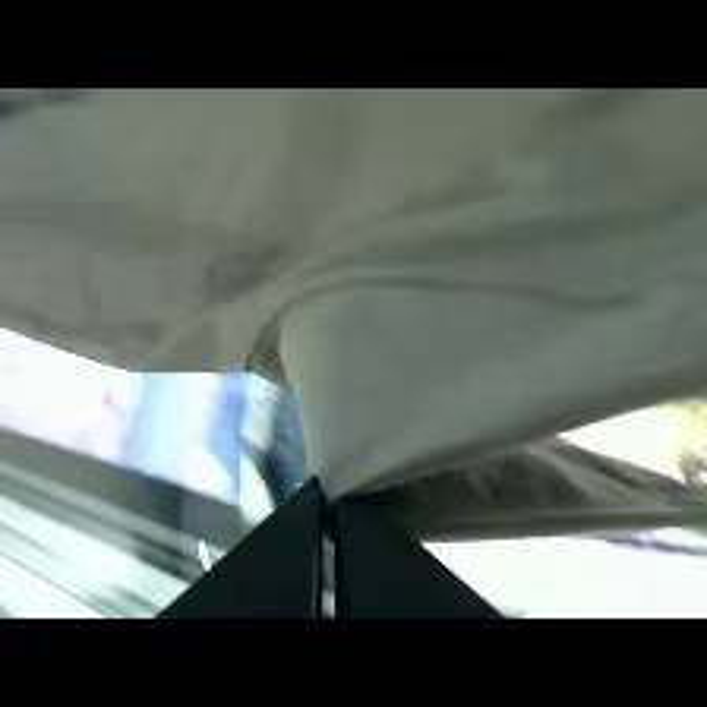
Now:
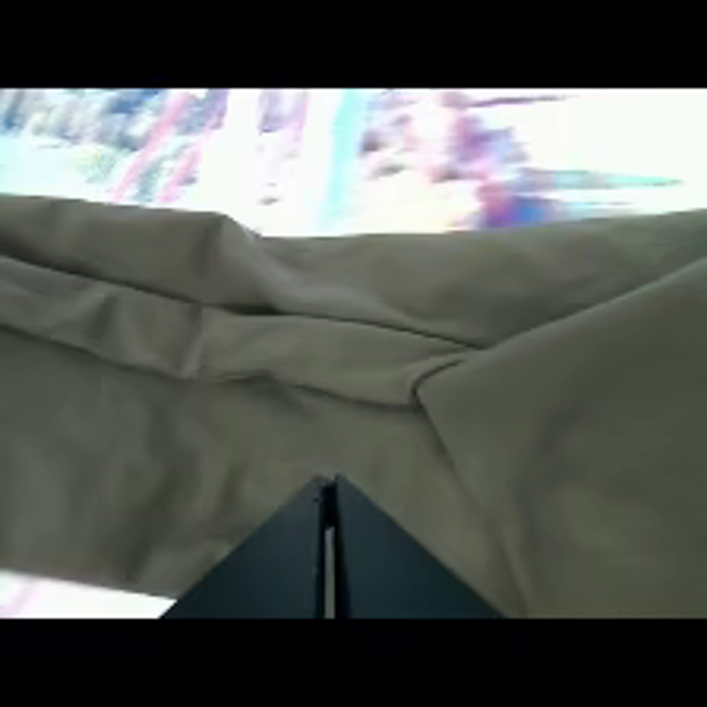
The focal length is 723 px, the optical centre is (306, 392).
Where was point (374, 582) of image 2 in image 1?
on the gripper
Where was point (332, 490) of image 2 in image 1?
on the gripper
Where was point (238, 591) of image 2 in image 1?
on the gripper
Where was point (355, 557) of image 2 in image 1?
on the gripper
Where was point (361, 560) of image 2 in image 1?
on the gripper
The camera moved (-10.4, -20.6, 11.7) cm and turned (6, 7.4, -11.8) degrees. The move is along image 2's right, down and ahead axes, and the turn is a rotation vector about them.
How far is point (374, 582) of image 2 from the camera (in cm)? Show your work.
Same point in image 1: it moves with the camera, so can't triangulate
Depth ≈ 11.3 cm
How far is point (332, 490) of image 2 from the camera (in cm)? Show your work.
Same point in image 1: it moves with the camera, so can't triangulate
Depth ≈ 15.6 cm
